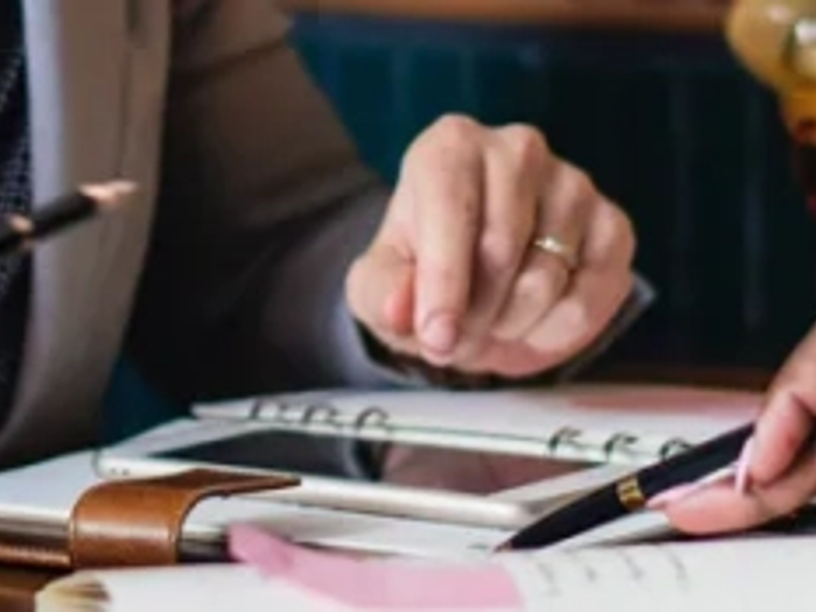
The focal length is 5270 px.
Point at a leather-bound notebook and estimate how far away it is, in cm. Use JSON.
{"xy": [211, 498], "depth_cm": 147.2}
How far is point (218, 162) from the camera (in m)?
1.849
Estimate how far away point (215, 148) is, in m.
1.849
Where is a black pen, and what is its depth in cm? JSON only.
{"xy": [698, 463], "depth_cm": 145.2}
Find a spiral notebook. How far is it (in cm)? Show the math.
Pixel: (516, 421)
Opposite edges: (194, 414), (747, 421)
Span in the image = sqrt((747 - 194)^2 + (421 - 414)^2) = 553 px
Real span: about 17.1 cm
Distance = focal length * real span / span in the image = 5270 * 17.1 / 553 = 163.0 cm
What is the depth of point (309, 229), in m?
1.837
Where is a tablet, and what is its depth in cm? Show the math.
Pixel: (372, 473)
Opposite edges: (106, 452), (611, 480)
Span in the image = sqrt((611 - 106)^2 + (480 - 452)^2) = 506 px
Real span: about 14.7 cm
Distance = focal length * real span / span in the image = 5270 * 14.7 / 506 = 153.1 cm
